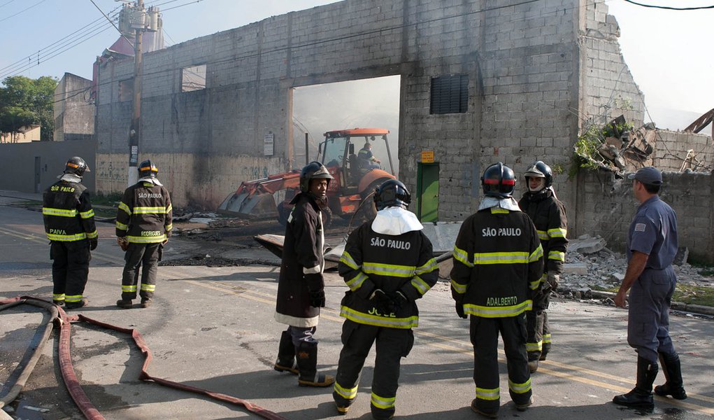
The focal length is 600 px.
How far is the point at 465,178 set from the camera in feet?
52.6

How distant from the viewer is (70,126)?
150ft

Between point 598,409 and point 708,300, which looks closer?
point 598,409

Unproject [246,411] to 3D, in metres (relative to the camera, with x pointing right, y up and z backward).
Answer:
(-0.80, -1.47, -4.38)

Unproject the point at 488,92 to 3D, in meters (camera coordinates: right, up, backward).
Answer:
(3.37, 3.02, -15.44)

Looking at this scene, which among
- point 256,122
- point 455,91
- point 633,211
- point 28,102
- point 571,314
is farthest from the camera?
point 28,102

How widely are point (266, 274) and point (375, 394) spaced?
6826 millimetres

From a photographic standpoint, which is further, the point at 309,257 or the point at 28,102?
the point at 28,102

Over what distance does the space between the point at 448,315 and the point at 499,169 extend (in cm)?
375

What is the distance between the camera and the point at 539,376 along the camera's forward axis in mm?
5270

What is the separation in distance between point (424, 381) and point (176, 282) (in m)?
5.62

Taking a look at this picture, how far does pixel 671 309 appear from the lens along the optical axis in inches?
356

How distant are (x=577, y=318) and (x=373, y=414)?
4.66 metres

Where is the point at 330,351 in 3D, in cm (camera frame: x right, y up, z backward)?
(-26, -139, -592)

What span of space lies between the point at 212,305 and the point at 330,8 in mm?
14502

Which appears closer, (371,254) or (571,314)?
(371,254)

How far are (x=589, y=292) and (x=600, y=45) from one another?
702cm

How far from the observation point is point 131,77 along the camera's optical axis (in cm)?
3055

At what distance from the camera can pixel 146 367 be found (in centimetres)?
513

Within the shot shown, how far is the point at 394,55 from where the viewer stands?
17.9 m

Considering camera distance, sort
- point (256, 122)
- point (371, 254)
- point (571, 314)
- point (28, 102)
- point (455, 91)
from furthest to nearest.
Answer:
point (28, 102), point (256, 122), point (455, 91), point (571, 314), point (371, 254)

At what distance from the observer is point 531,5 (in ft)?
48.1

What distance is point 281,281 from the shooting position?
4.98m
